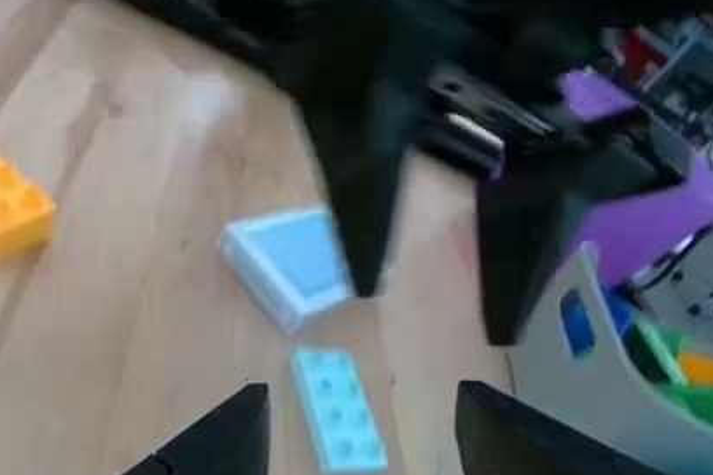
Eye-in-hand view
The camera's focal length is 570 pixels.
How far apart are the fingertips and the blue brick at (348, 444)? (in millimeters) Tell me briefly.
160mm.
